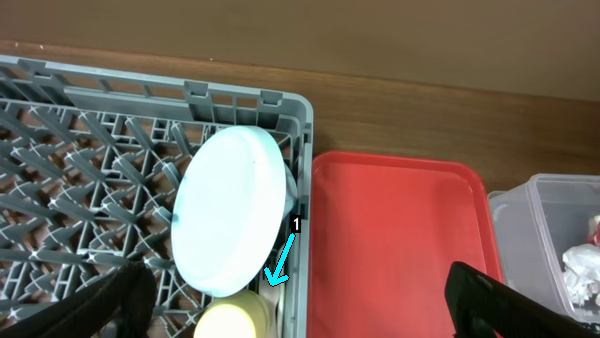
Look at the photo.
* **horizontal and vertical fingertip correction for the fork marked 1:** Left: 3.4 cm, down: 21.6 cm
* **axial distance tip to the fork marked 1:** 20.2 cm
